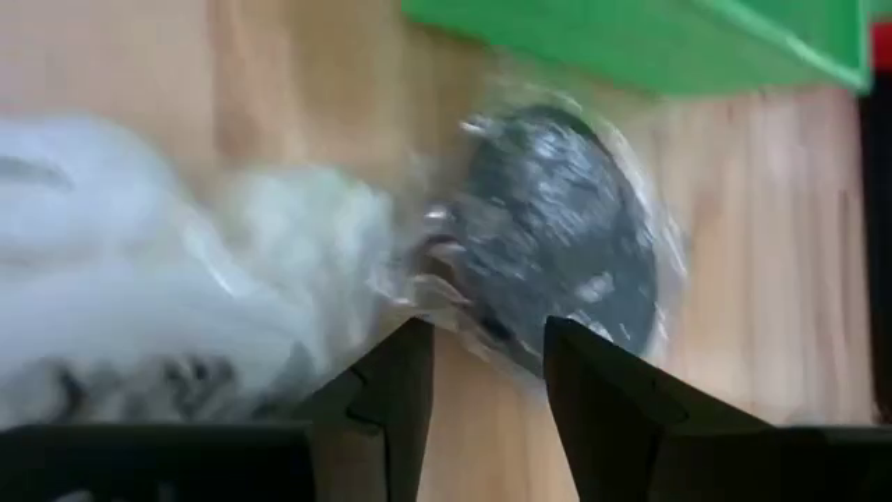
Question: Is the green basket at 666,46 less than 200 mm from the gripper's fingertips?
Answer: Yes

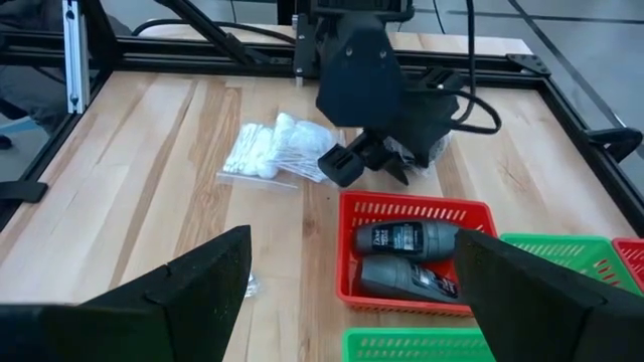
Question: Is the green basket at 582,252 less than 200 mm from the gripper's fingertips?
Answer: No

